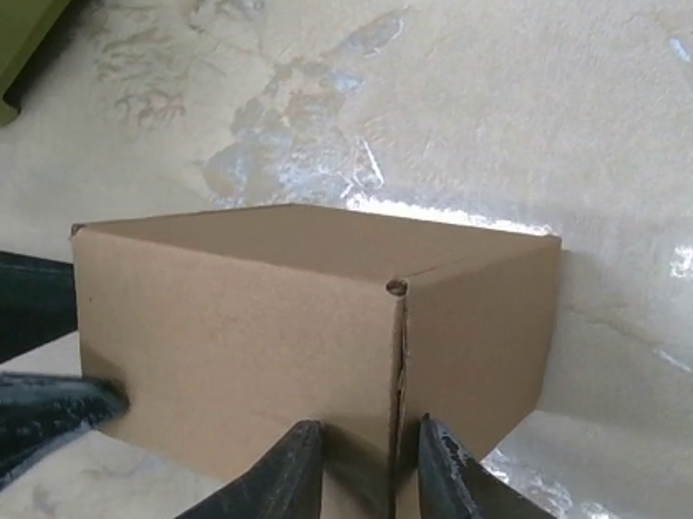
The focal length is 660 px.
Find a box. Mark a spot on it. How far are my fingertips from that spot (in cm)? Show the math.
Where the fingertips would meet: pixel (365, 432), depth ≈ 14.9 cm
Box: pixel (249, 322), depth ≈ 15.2 cm
Forward = object depth - fingertip depth = 15.2 - 14.9 = 0.3 cm
Right of the fingertips ≈ -2.7 cm
Down from the fingertips ≈ -2.5 cm
Distance = sqrt(forward^2 + right^2 + down^2) = sqrt(0.3^2 + (-2.7)^2 + (-2.5)^2) = 3.7 cm
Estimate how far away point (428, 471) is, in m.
0.12
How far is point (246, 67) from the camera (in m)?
0.29
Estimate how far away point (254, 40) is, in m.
0.29
